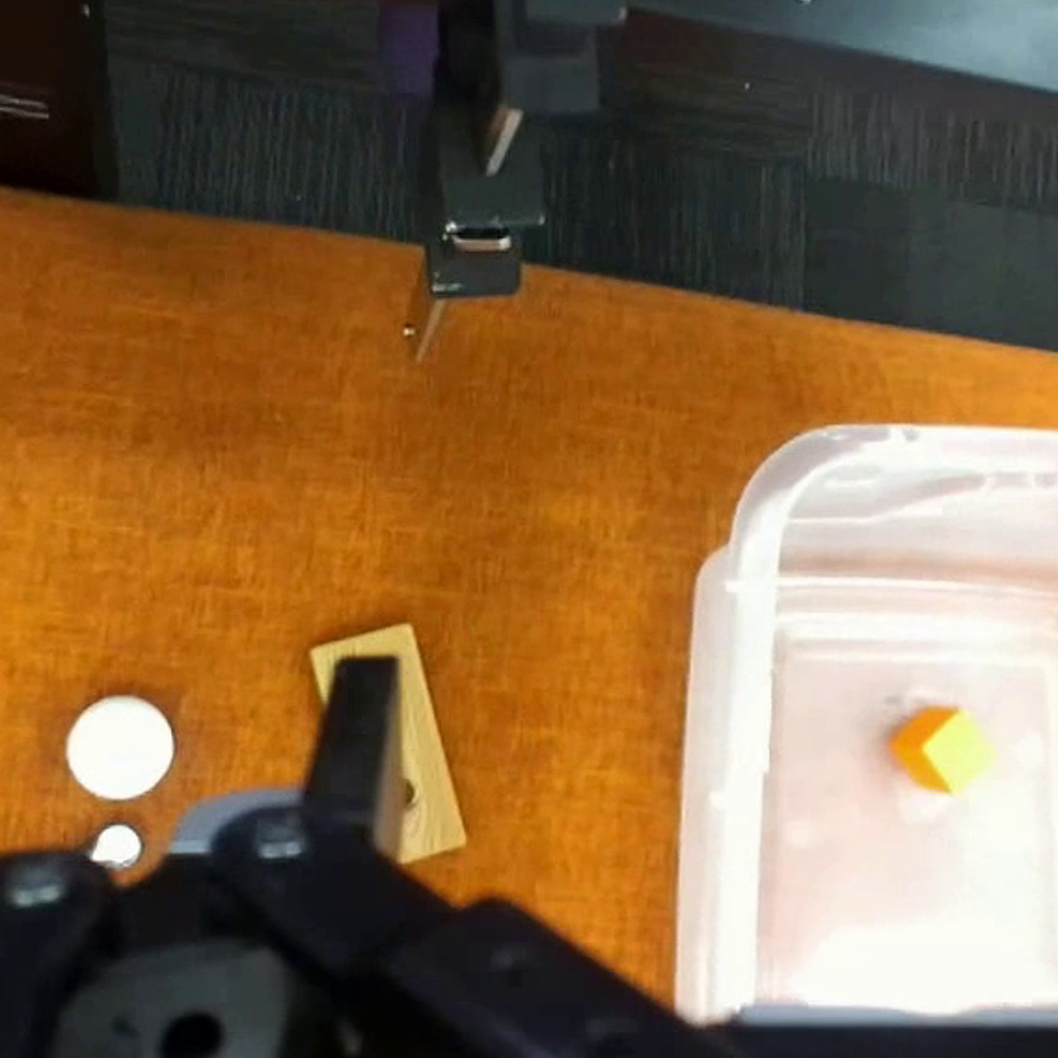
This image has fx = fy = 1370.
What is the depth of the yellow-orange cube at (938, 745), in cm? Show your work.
Physical span ≈ 3.6 cm
Edges: (909, 713), (971, 783)
Span in pixels = √((971 − 909)² + (783 − 713)²) = 94 px
Distance from the camera = focal length × physical span ÷ span in pixels = 1370 × 3.6 ÷ 94 = 52.5 cm
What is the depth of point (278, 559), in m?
0.522
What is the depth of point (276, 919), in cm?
10.5
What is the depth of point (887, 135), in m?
1.122
